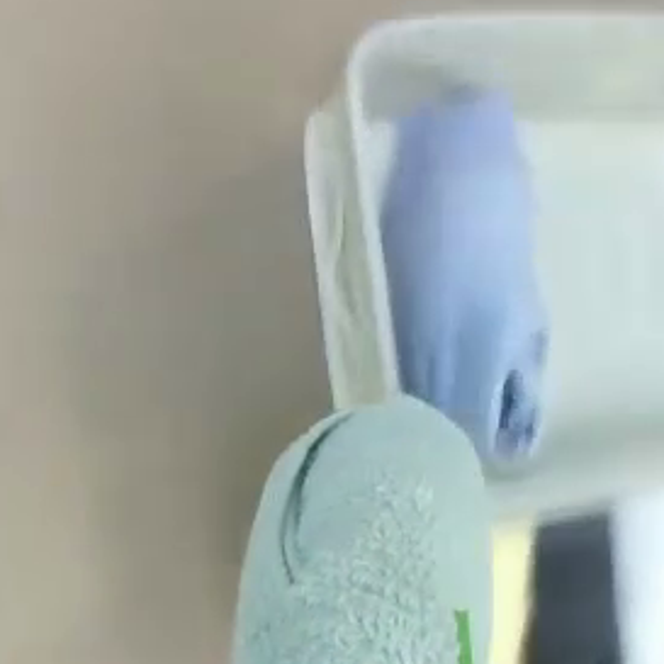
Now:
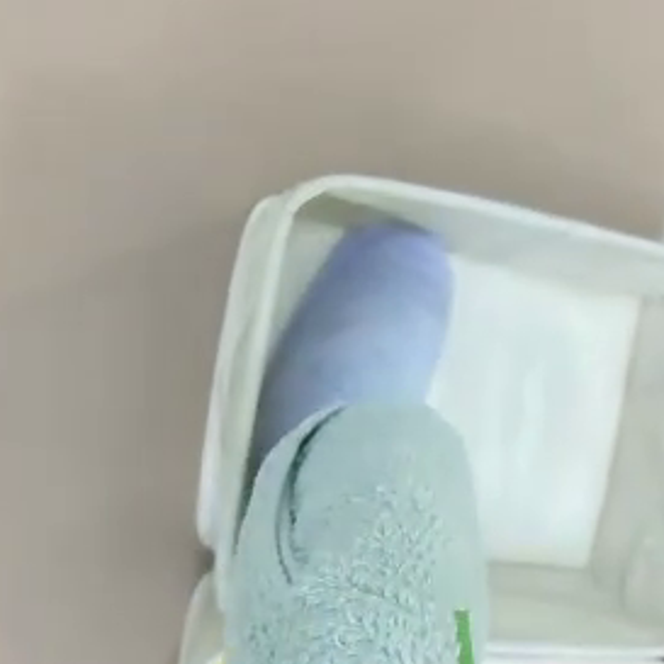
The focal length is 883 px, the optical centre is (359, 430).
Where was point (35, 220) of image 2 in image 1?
[94, 200]
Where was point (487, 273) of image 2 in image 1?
[551, 127]
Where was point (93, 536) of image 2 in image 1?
[239, 498]
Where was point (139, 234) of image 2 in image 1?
[202, 184]
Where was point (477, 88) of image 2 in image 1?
out of view
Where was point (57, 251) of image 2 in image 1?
[125, 223]
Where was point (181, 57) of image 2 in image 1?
[191, 13]
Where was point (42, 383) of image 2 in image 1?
[145, 356]
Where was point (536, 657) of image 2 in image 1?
out of view
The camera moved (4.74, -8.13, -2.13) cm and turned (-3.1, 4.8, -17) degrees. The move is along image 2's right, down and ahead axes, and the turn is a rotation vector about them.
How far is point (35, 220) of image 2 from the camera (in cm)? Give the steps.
Same point in image 1: (94, 200)
Lens distortion: too large to triangulate
Estimated depth ≈ 48.7 cm
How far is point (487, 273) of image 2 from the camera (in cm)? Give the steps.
Same point in image 1: (551, 127)
Lens distortion: too large to triangulate
Estimated depth ≈ 54.4 cm
